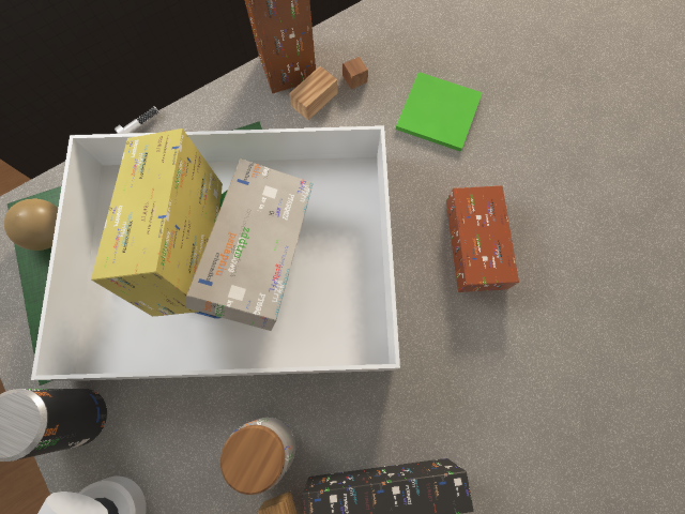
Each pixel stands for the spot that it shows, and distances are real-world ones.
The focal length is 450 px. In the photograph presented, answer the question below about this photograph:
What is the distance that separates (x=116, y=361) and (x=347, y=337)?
0.291 meters

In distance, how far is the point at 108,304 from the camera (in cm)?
57.8

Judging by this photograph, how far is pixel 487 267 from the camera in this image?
1.799 ft

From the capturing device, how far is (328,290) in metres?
0.582

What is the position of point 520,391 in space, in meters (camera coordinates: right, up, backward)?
(0.219, -0.165, -0.548)

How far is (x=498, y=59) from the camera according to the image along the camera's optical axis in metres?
0.686

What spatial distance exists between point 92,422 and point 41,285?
0.205m

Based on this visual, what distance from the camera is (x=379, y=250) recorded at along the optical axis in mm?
597

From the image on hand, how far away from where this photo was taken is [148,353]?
56.0cm

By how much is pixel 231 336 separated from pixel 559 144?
1.743 feet

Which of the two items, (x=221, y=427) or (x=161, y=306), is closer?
(x=161, y=306)

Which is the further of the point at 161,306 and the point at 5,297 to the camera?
the point at 5,297

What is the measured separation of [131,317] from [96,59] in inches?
25.23

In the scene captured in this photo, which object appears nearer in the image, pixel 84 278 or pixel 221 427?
pixel 221 427

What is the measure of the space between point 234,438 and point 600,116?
0.659 meters

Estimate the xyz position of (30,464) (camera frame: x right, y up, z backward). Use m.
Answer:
(-0.788, -0.523, -1.125)

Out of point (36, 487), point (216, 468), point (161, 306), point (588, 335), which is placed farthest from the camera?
point (36, 487)

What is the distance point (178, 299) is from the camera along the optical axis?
17.99 inches

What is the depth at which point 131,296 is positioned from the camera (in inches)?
17.57

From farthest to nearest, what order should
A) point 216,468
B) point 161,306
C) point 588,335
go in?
point 588,335, point 216,468, point 161,306

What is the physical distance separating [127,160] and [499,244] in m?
0.442

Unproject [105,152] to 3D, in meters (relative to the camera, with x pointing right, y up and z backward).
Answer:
(-0.320, 0.141, -0.601)

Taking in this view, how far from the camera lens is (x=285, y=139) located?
584mm
